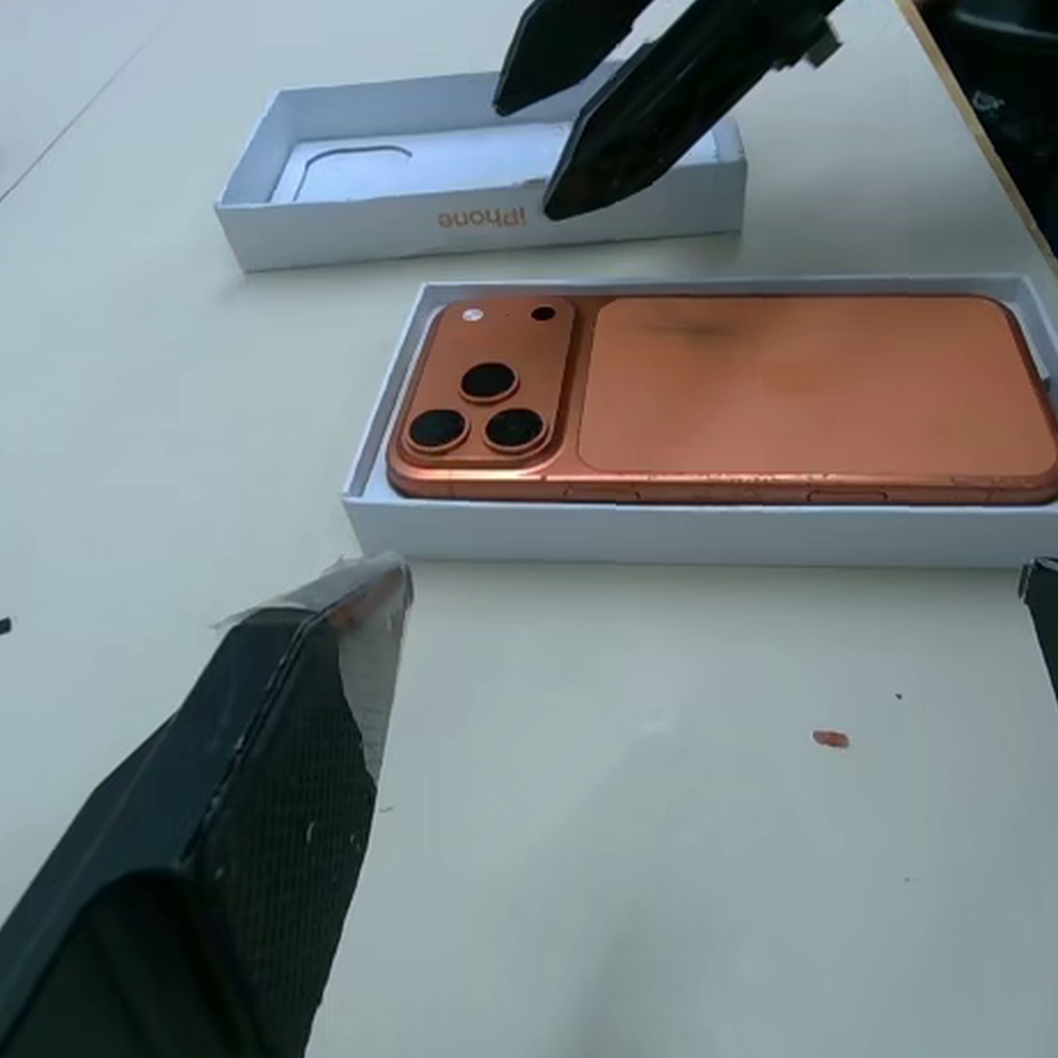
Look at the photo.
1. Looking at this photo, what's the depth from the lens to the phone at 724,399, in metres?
The estimated depth of the phone at 724,399 from the camera is 0.227 metres.
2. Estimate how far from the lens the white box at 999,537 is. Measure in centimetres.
The distance from the camera to the white box at 999,537 is 20.1 centimetres.
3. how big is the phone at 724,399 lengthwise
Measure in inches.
Based on the photo, the length of the phone at 724,399 is estimated at 6.3 inches.
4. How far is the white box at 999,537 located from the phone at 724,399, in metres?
The straight-line distance between the white box at 999,537 and the phone at 724,399 is 0.072 metres.
